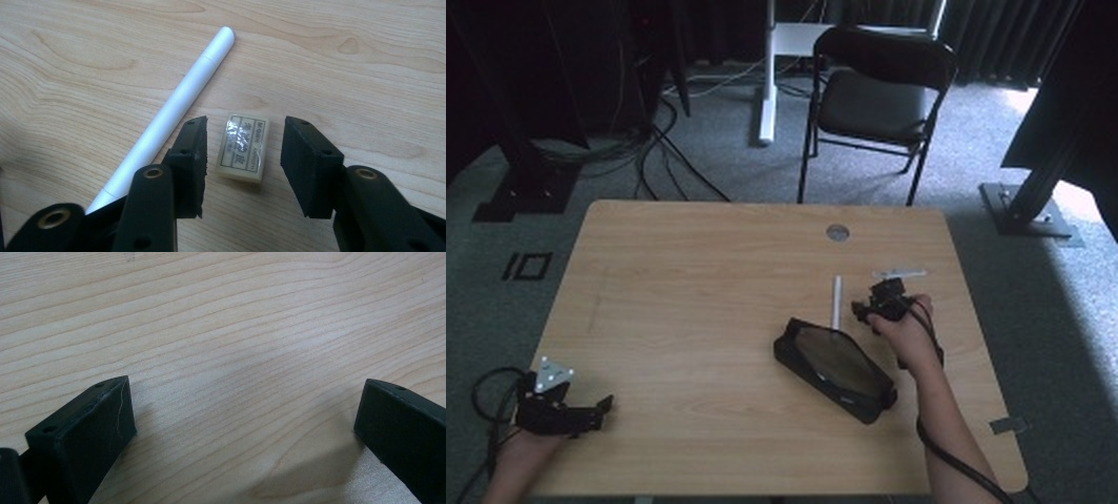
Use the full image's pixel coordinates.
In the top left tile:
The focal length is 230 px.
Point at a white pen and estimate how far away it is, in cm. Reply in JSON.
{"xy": [176, 110], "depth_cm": 12.7}
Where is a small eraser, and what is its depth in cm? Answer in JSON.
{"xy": [242, 146], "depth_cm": 11.2}
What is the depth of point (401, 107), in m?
0.13
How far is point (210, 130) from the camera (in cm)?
13.0
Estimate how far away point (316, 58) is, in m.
0.14
